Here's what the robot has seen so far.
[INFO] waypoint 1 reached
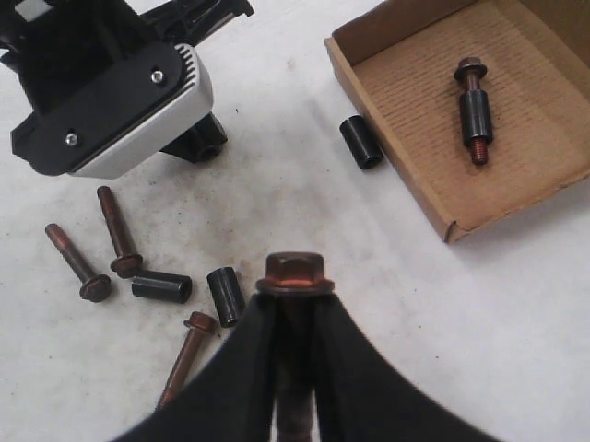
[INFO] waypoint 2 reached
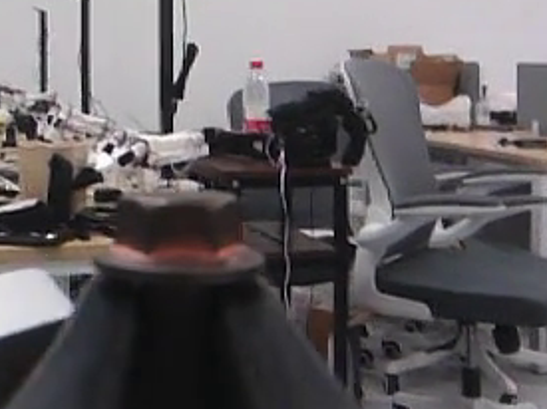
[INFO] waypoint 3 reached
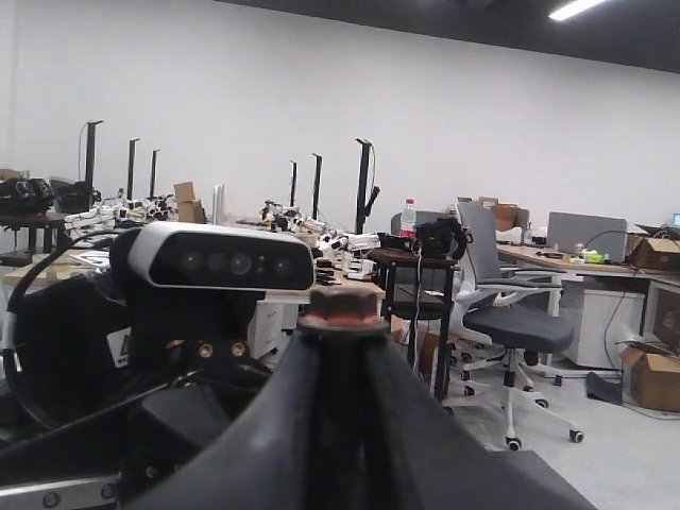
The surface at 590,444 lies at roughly 254 cm from the camera.
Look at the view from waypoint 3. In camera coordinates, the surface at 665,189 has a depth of 529 cm.
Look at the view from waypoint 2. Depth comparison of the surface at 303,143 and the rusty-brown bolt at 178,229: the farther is the surface at 303,143.
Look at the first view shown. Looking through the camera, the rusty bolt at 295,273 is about 11 cm away.
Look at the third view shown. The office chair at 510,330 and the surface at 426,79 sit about 312 cm from each other.
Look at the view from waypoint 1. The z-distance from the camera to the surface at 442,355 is 26 cm.
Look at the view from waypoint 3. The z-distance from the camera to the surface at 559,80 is 516 cm.
